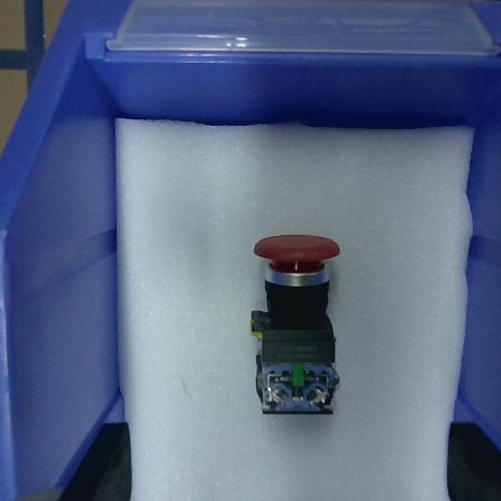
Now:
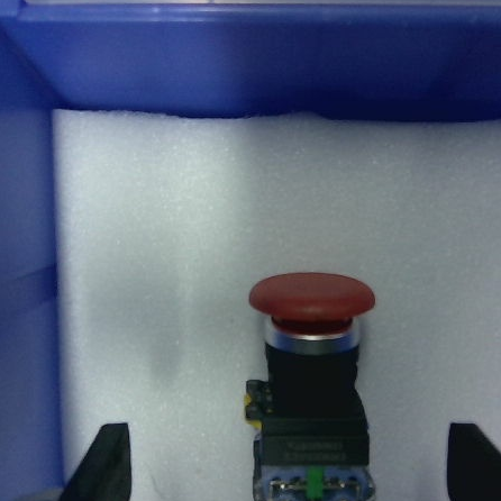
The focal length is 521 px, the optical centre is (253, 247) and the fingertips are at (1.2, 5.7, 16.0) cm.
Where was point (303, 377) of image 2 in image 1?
[291, 302]
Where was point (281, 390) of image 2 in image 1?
[276, 313]
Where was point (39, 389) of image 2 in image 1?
[106, 316]
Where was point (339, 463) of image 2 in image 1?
[315, 361]
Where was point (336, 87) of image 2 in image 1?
[314, 104]
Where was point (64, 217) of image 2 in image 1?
[123, 194]
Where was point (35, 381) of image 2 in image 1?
[104, 309]
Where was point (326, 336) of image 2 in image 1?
[306, 274]
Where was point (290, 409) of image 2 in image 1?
[282, 325]
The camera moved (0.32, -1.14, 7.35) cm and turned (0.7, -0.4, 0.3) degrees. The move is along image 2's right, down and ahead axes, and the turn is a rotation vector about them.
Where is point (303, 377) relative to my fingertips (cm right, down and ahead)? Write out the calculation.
Match in image 1: (291, 302)
Lens distortion: small
Corrected for the turn = (291, 302) rotated by (-0.7, 0.4, -0.3) degrees = (295, 308)
Shift in y = 308 - 377 = -69 px
Pixels from centre = 308 - 247 = 61 px
Depth = (focal length · move down - pixels from centre · move ahead) / shift = (521 · (-1.14) - 61 · 7.35) / (-69) = (-593.94 - 448.35) / (-69) = -1042.29 / (-69) = 15.1 cm
Right of the camera = (x - centre x) · depth / focal length = (303 - 253) · 15.1 / 521 = 1.4 cm
Down from the camera = (y - centre y) · depth / focal length = (377 - 247) · 15.1 / 521 = 3.8 cm
From the fingertips = (right, down, depth) - fingertips = (1.4, 3.8, 15.1) - (1.2, 5.7, 16.0) = (0.2, -1.9, -0.9) cm
Is that point where the fingertips would close? no
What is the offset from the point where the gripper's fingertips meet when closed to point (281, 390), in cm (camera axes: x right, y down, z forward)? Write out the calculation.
Match in image 1: (276, 313)
Lens distortion: small
Corrected for the turn = (276, 313) rotated by (-0.7, 0.4, -0.3) degrees = (280, 319)
Shift in y = 319 - 390 = -71 px
Pixels from centre = 319 - 247 = 72 px
Depth = (focal length · move down - pixels from centre · move ahead) / shift = (521 · (-1.14) - 72 · 7.35) / (-71) = (-593.94 - 529.2) / (-71) = -1123.14 / (-71) = 15.8 cm
Right of the camera = (x - centre x) · depth / focal length = (281 - 253) · 15.8 / 521 = 0.8 cm
Down from the camera = (y - centre y) · depth / focal length = (390 - 247) · 15.8 / 521 = 4.3 cm
From the fingertips = (right, down, depth) - fingertips = (0.8, 4.3, 15.8) - (1.2, 5.7, 16.0) = (-0.4, -1.4, -0.2) cm
Is that point where the fingertips would close? maybe
